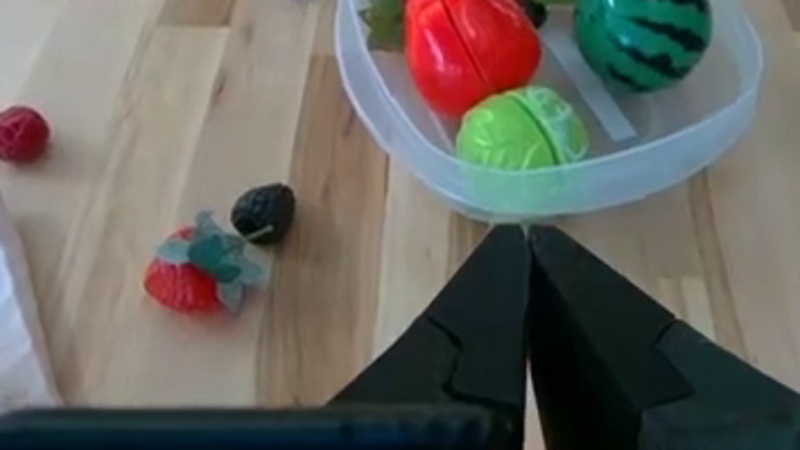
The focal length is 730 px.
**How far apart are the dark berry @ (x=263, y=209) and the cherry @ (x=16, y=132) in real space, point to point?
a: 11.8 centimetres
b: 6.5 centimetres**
a

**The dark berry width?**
2.6 centimetres.

